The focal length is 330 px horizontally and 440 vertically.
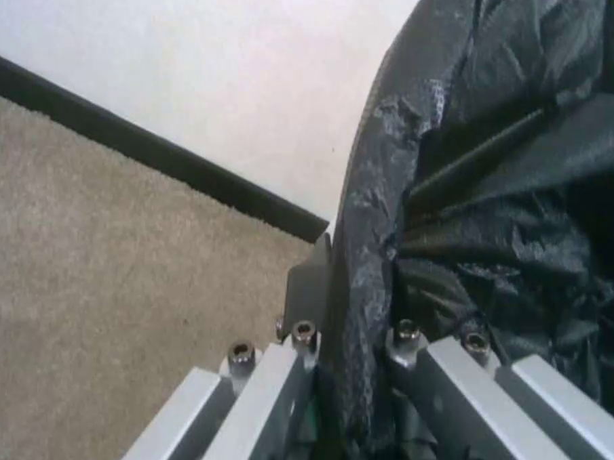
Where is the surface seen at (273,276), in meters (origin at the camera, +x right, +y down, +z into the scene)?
(-0.060, 0.062, 0.593)

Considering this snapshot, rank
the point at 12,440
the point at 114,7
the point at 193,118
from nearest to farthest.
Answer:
the point at 12,440
the point at 114,7
the point at 193,118

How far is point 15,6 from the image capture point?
43.4 centimetres

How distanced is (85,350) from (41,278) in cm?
9.7

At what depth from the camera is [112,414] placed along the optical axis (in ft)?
1.293

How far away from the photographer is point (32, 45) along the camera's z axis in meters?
0.465

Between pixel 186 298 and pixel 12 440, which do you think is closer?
pixel 12 440

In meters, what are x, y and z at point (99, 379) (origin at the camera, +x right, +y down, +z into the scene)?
(-0.254, 0.137, 0.405)

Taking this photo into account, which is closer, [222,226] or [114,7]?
[114,7]

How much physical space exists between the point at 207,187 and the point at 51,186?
0.746 ft

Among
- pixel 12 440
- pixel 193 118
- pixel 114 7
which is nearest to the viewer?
pixel 12 440

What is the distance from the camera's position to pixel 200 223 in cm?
57.6

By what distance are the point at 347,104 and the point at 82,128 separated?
0.433 m

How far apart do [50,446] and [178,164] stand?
1.132ft

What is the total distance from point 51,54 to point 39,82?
51 millimetres

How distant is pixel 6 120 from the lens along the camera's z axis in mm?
507

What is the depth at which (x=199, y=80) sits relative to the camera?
1.564ft

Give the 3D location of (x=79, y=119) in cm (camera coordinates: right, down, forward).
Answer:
(-36.9, -13.4, 53.6)

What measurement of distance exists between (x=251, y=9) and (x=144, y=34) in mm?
151

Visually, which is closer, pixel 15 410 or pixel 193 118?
pixel 15 410

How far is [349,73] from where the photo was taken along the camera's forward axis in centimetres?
45.2

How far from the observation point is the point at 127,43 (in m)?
0.450

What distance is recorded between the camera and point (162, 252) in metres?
0.521
